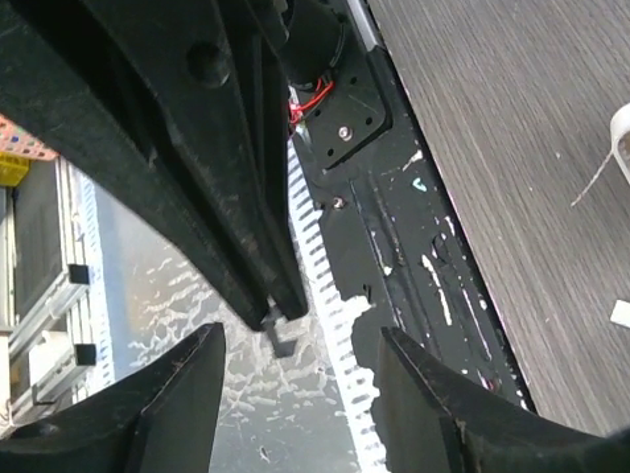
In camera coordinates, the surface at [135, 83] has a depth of 0.11 meters.
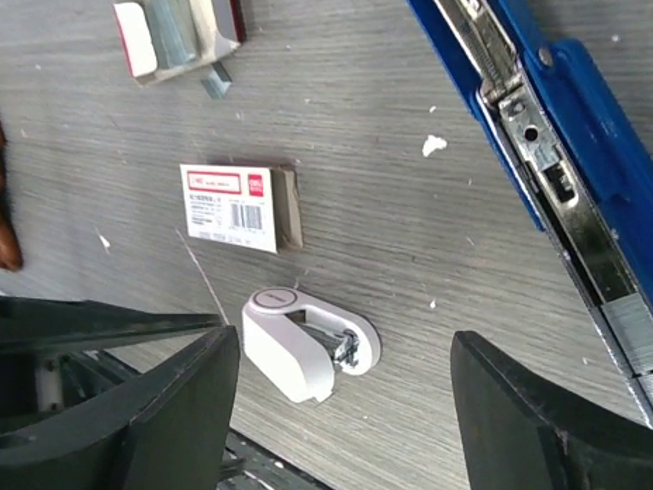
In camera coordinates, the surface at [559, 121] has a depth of 0.14 meters.
